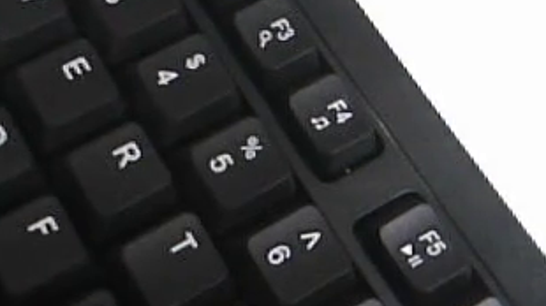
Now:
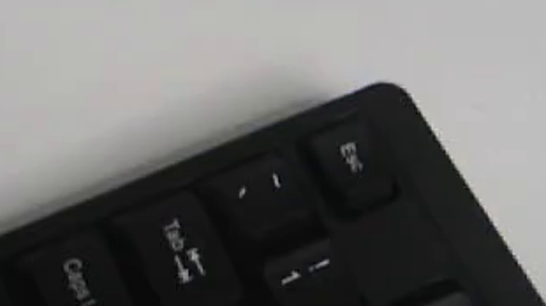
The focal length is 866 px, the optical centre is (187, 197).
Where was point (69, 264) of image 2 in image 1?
out of view
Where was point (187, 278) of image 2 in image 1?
out of view
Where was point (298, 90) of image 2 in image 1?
out of view
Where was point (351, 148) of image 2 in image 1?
out of view
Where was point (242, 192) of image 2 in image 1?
out of view
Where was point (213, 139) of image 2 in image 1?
out of view
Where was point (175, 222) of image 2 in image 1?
out of view
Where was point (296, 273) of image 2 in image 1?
out of view
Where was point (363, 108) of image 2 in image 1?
out of view
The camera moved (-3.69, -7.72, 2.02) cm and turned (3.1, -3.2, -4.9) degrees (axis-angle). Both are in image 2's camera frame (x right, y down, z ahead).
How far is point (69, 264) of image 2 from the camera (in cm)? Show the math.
Match in image 1: out of view, so can't triangulate
Estimated depth ≈ 15.8 cm
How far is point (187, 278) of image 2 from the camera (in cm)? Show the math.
Match in image 1: out of view, so can't triangulate
Estimated depth ≈ 15.7 cm
